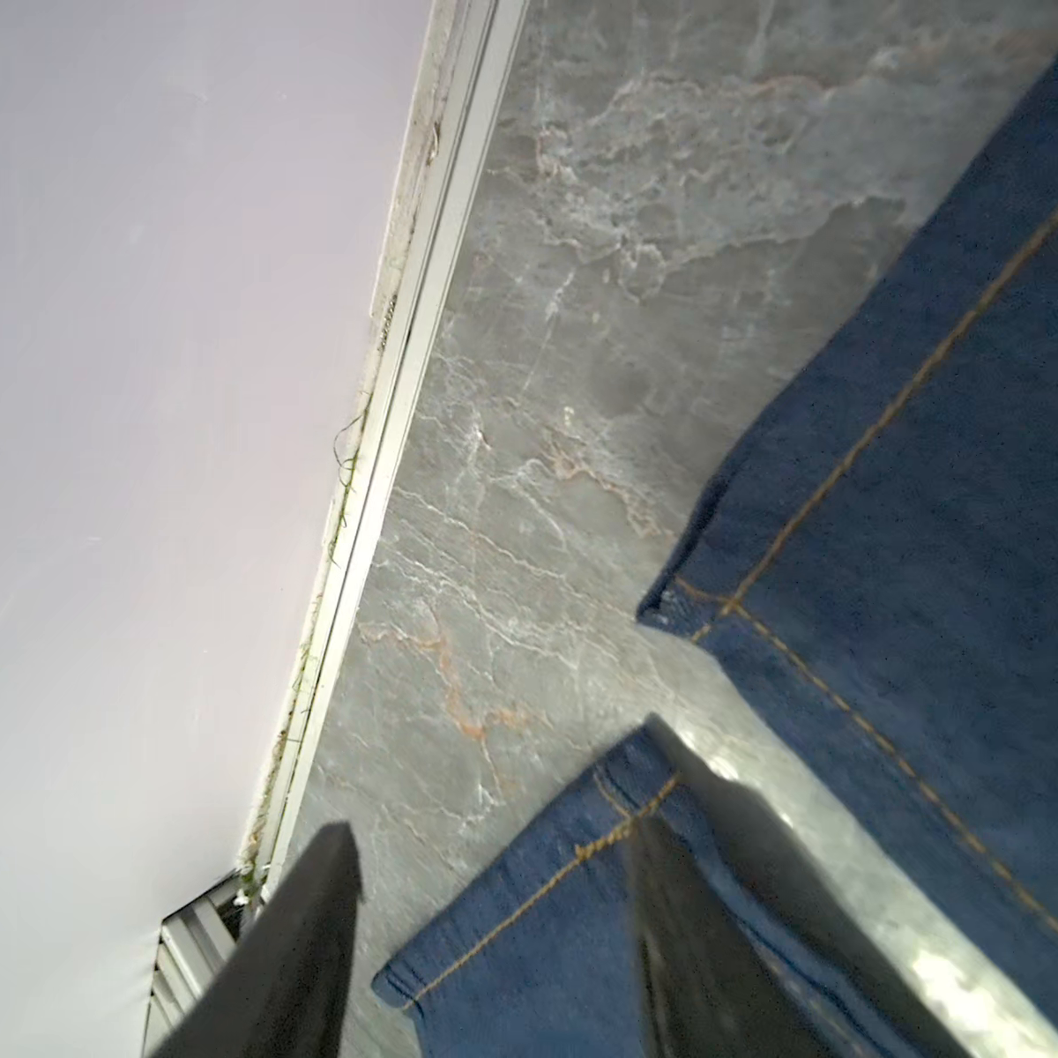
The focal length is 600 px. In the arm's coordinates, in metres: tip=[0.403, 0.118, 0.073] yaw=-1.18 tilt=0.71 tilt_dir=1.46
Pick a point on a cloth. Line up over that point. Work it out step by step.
Cloth: pixel (988, 575)
Going straight down, the gripper lands at: (632, 709)
Gap right in the image ≈ 0.062 m
Gap up in the image ≈ 0.041 m
Image right, in the arm's axes = (cos(yaw), sin(yaw)) = (cos(-1.18), sin(-1.18)) = (0.381, -0.925)
Image up, in the arm's axes = (-sin(yaw), cos(yaw)) = (0.925, 0.381)
Move = gap right * image right + gap up * image up = 0.062 * (0.381, -0.925) + 0.041 * (0.925, 0.381) = (0.062, -0.042) m
New position = tip + move = (0.403, 0.118) + (0.062, -0.042) = (0.465, 0.076) m
Length of the move = sqrt(0.062^2 + (-0.042)^2) = 0.075 m
Lined up to begin with (within 0.02 m)? 0.075 >= 0.02, so no
